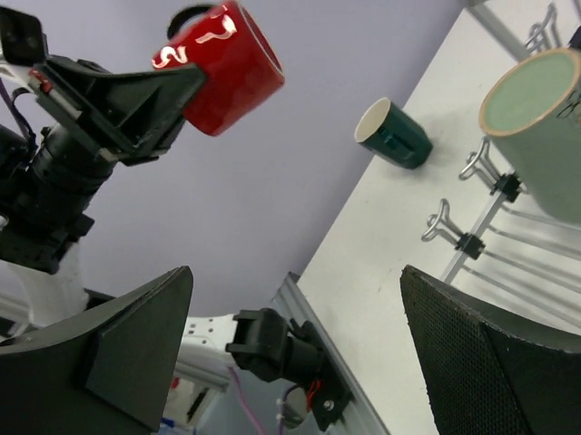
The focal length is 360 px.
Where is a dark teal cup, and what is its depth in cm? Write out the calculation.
Location: (386, 130)
Opposite edges: (364, 115), (428, 157)
Span in the image = sqrt((428 - 364)^2 + (157 - 115)^2) = 77 px
Real span: about 12.6 cm
Depth = focal length * real span / span in the image = 360 * 12.6 / 77 = 58.9 cm
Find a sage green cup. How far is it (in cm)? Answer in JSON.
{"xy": [531, 109], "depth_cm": 24.4}
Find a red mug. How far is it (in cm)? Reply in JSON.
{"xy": [227, 44], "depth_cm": 27.3}
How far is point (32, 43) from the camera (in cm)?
28.4
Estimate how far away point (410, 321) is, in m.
0.14
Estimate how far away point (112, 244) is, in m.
0.73
